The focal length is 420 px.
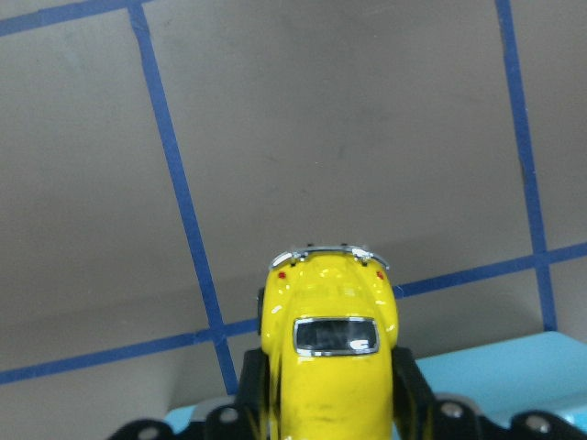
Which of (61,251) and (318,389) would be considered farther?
(61,251)

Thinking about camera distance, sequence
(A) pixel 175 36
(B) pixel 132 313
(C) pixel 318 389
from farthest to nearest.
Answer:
(B) pixel 132 313, (A) pixel 175 36, (C) pixel 318 389

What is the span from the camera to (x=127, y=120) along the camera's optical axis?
0.291 metres

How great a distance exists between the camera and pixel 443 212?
0.985ft

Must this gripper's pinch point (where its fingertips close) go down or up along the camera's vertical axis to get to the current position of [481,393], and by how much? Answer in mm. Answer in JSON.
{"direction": "down", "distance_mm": 45}

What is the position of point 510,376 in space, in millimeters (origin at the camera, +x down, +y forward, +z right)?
(99, 262, 131)

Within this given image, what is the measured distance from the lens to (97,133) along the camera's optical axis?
292mm

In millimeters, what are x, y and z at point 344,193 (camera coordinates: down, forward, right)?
(-16, 298, 32)

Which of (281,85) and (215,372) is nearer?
(281,85)

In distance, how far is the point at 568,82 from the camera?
0.289 meters

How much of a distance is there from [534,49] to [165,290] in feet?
1.004

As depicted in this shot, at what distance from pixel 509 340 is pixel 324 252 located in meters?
0.227

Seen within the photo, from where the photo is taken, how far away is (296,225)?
0.301m

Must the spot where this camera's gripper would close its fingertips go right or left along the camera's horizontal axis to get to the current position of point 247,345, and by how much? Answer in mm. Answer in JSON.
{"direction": "left", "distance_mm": 49}

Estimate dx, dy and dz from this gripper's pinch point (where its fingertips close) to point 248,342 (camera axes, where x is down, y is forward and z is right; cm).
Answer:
(3.2, 15.2, -4.8)

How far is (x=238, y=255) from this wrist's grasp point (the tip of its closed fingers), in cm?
15.8

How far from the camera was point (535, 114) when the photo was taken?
29.2 cm

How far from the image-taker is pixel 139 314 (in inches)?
12.17

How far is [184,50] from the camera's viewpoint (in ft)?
0.938

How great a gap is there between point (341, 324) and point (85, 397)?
27.5 centimetres

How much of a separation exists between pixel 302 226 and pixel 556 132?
188mm

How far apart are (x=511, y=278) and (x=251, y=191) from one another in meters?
0.197

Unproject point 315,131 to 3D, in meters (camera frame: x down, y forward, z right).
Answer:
(-0.059, 0.293, 0.011)

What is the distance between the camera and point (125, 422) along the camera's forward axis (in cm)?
32.0

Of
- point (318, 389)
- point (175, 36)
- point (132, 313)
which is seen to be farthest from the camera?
point (132, 313)

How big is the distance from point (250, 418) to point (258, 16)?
0.836 ft

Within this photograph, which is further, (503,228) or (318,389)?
(503,228)
